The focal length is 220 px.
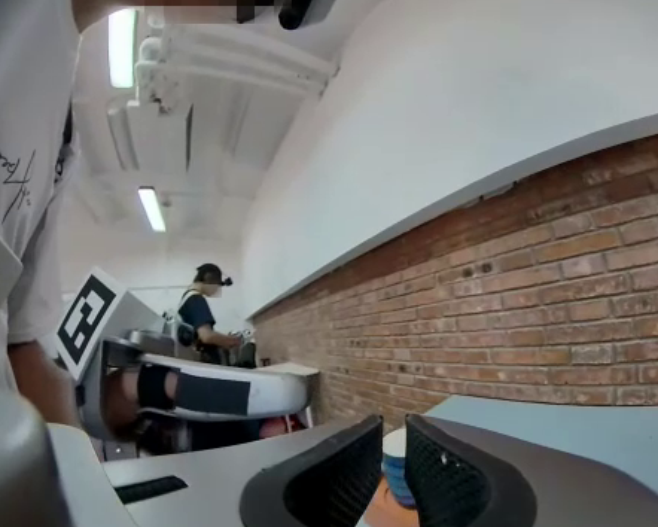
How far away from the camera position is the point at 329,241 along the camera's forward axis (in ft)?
4.085

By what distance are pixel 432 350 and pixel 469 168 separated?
0.640 metres

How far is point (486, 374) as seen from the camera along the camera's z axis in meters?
0.538

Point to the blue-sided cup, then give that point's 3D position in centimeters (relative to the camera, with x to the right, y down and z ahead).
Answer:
(393, 469), at (6.2, 23.5, 18.5)

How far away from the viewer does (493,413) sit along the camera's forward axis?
0.426 m

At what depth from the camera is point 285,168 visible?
7.206 feet

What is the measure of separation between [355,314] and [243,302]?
368.9cm

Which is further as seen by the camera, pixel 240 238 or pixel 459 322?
pixel 240 238

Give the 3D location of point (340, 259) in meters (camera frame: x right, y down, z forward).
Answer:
(0.057, -0.021, 1.203)

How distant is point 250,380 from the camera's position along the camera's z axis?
113 millimetres

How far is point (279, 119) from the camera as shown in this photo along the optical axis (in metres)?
2.223

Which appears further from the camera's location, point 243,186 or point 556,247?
point 243,186

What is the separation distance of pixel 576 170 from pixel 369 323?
3.390 feet

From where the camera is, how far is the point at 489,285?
0.580 meters

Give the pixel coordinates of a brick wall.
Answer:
(617, 302)

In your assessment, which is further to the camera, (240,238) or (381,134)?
(240,238)

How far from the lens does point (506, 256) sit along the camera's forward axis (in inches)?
21.13

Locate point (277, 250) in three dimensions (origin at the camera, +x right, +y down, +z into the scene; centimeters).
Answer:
(-48.0, -12.2, 217.9)

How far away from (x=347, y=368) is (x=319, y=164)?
4.241ft
